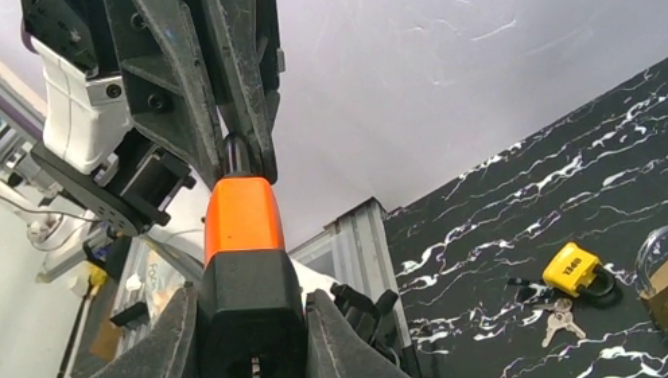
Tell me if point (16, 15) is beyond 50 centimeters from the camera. yes
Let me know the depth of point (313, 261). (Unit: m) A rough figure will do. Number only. 0.93
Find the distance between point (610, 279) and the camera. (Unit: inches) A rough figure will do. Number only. 24
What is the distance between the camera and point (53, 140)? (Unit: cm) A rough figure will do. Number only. 48
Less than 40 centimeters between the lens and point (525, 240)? no
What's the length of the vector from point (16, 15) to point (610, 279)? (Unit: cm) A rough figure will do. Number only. 74
